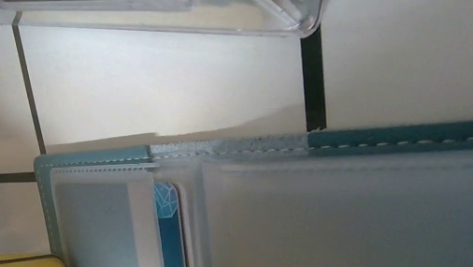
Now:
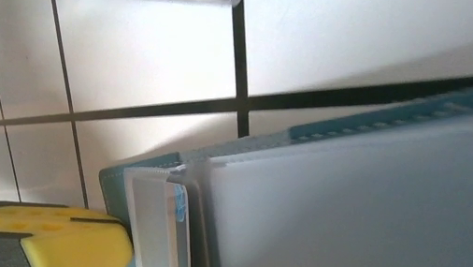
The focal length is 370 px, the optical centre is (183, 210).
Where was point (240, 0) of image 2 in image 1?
[315, 30]
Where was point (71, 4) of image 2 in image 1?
[43, 39]
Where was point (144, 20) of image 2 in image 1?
[156, 57]
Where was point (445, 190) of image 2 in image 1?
out of view
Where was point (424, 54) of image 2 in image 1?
out of view
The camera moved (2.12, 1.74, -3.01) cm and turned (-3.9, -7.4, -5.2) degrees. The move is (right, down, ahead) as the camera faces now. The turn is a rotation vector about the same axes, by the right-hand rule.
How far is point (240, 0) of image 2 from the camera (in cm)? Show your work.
Match in image 1: (315, 30)
Lens distortion: small
Without the rotation = (315, 30) rotated by (3.9, 7.4, 5.2) degrees = (397, 2)
Disparity in x = 397 - 240 = 157 px
Pixels from centre = 397 - 183 = 214 px
Depth = (focal length * move right - pixels from centre * move ahead) / disparity = (370 * 2.12 - 214 * (-3.01)) / 157 = (784.4 - (-644.14)) / 157 = 1428.54 / 157 = 9.1 cm
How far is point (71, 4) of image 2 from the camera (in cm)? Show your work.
Match in image 1: (43, 39)
Lens distortion: small
Without the rotation = (43, 39) rotated by (3.9, 7.4, 5.2) degrees = (108, 5)
Disparity in x = 108 - 71 = 37 px
Pixels from centre = 108 - 183 = -75 px
Depth = (focal length * move right - pixels from centre * move ahead) / disparity = (370 * 2.12 - (-75) * (-3.01)) / 37 = (784.4 - 225.75) / 37 = 558.65 / 37 = 15.1 cm
